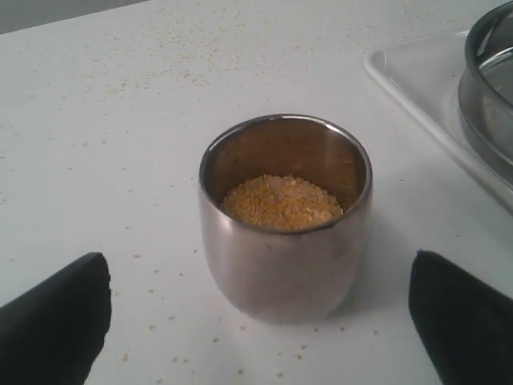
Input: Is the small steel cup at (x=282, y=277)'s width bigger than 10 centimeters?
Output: No
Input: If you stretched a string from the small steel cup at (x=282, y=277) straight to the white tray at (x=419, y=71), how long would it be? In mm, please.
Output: ~252 millimeters
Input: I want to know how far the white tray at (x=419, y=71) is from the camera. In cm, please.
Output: ~33 centimeters
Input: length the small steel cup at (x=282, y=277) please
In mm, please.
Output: ~94 millimeters
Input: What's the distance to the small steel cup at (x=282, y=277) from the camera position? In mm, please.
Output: ~152 millimeters
